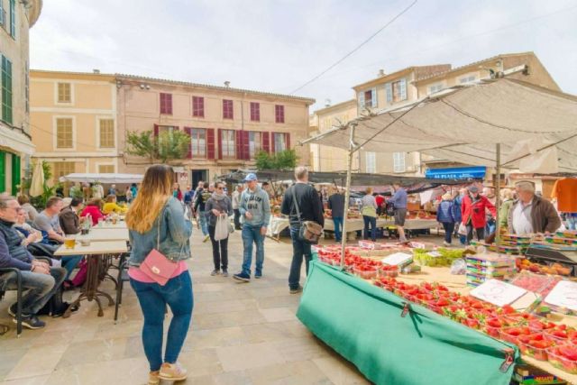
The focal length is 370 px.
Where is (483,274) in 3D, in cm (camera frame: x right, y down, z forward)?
(156, 66, 297)

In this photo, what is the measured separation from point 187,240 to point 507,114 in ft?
9.21

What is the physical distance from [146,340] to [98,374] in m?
0.64

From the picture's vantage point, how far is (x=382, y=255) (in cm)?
429

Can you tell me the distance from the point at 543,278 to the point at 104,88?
27.2 metres

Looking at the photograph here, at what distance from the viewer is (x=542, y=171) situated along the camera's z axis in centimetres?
430

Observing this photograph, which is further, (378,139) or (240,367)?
(378,139)

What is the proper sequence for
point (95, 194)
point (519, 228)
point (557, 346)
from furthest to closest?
point (95, 194) → point (519, 228) → point (557, 346)

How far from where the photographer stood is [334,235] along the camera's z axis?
437 inches

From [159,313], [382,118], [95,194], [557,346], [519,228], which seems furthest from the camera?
[95,194]

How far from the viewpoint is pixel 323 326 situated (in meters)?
3.36

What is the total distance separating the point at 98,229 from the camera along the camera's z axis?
21.0ft

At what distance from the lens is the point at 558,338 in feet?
6.25

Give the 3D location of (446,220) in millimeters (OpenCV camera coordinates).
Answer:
(4162, 735, 9773)

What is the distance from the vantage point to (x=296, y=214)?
16.7 ft

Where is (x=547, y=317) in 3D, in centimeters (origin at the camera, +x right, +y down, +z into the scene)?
(163, 79, 234)

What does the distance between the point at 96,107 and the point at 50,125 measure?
9.76 ft

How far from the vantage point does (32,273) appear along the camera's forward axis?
381 cm

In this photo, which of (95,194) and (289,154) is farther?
(289,154)

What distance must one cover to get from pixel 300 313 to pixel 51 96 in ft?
87.4

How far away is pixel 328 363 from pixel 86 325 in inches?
104

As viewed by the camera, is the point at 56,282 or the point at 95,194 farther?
the point at 95,194

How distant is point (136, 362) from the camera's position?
10.3 ft
